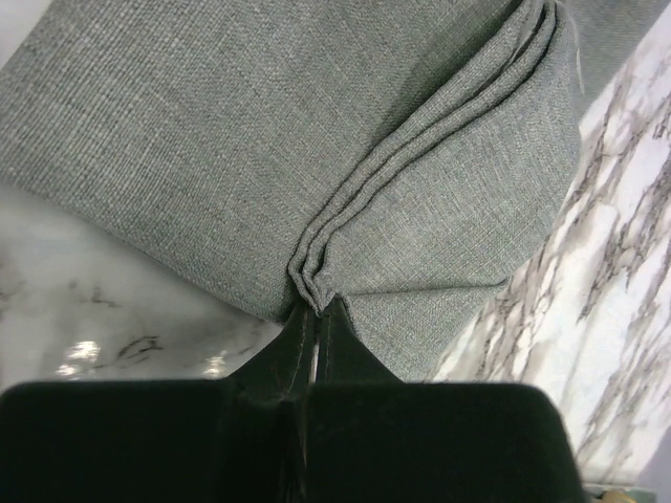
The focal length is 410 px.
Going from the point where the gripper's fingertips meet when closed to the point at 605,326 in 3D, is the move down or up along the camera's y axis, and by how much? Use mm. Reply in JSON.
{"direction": "down", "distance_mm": 33}

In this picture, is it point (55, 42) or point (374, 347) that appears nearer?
point (55, 42)

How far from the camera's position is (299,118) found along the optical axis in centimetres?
12.5

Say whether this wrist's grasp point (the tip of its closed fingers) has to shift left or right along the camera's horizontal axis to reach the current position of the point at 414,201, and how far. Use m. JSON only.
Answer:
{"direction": "right", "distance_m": 0.034}

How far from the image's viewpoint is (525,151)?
15.9cm

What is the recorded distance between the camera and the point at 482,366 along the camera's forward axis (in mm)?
228

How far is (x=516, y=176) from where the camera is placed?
0.162 m

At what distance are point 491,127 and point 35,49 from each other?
13.7 centimetres

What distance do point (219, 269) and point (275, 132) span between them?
45mm

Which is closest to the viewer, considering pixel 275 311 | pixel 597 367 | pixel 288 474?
pixel 288 474

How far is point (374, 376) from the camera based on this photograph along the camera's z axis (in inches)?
3.18

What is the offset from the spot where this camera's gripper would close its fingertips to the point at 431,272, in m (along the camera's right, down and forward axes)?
(0.043, -0.012, 0.013)

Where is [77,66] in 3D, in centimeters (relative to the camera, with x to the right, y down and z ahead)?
(-5.9, -4.2, 9.2)

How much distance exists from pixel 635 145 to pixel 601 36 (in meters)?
0.092

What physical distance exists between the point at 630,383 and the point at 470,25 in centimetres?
35.5

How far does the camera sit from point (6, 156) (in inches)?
3.47

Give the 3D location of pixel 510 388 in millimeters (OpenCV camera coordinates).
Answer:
(14, 11, 34)

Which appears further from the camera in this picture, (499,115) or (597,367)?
(597,367)

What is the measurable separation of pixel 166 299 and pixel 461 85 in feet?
0.402

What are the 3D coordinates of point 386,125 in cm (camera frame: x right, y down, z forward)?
(1.7, -4.4, 14.2)

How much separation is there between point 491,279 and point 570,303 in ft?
0.389

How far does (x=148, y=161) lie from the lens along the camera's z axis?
10.5 cm

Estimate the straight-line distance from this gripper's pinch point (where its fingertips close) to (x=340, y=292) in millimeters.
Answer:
9

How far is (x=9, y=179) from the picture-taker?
9.0 cm

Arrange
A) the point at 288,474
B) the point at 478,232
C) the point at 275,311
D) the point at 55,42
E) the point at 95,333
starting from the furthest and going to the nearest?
the point at 478,232, the point at 275,311, the point at 95,333, the point at 55,42, the point at 288,474

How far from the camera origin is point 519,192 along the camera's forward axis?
0.540ft

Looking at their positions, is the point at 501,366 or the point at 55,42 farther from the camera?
the point at 501,366
